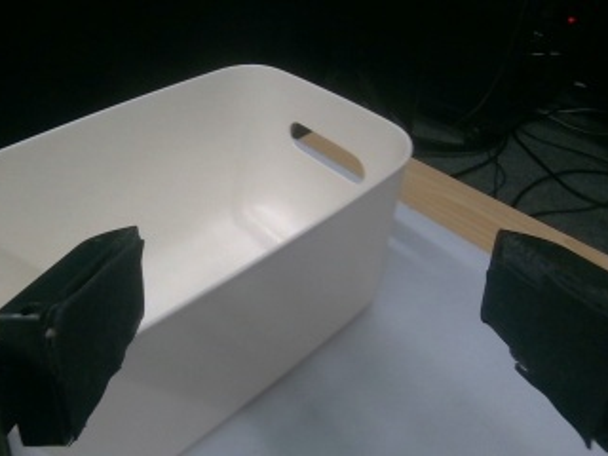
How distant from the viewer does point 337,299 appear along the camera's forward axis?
10.66 inches

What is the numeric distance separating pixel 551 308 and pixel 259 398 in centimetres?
24.4

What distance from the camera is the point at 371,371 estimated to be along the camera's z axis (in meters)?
0.299

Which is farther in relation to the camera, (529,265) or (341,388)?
(341,388)

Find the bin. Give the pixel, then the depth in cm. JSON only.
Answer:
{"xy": [183, 219], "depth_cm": 37.3}

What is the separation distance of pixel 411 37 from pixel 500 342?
124.3 cm

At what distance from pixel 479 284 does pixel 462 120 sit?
1217 millimetres

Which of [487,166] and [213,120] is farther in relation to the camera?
[487,166]

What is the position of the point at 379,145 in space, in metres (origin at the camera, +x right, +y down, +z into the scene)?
(0.049, -0.054, 0.277)

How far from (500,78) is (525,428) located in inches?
50.16

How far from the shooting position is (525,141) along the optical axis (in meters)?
1.629

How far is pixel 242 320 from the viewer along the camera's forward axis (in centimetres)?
20.1

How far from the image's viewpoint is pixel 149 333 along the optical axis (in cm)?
15.8

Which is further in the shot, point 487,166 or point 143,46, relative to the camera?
point 487,166

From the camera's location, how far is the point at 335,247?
0.742ft

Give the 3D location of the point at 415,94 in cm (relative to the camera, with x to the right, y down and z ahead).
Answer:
(37.7, -45.9, 144.7)

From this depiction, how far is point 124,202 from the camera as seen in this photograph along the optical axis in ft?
1.060

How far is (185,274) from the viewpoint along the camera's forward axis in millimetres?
360
